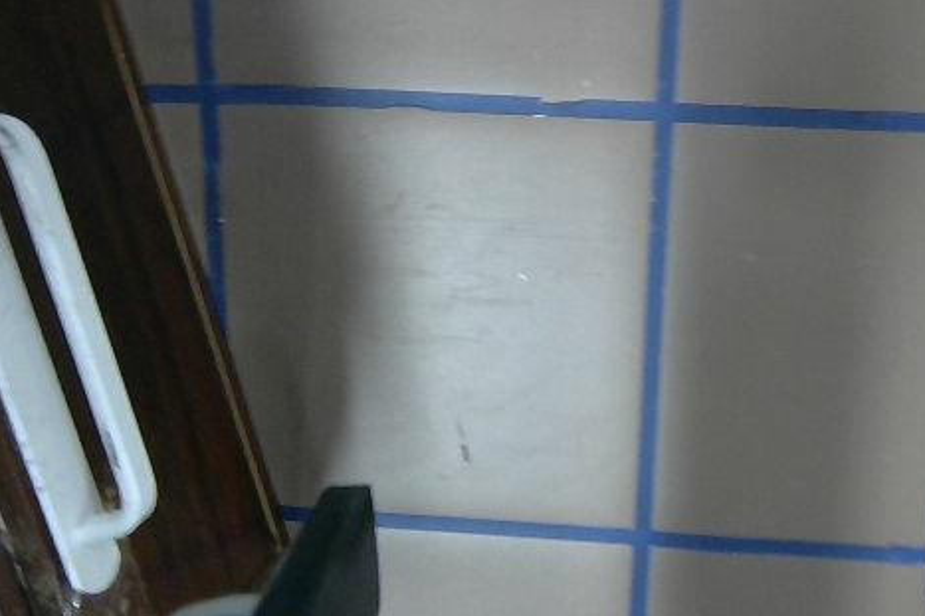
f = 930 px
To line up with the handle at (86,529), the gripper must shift left.
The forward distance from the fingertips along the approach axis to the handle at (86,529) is 18 cm.
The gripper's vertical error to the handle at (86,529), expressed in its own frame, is 10 cm down.
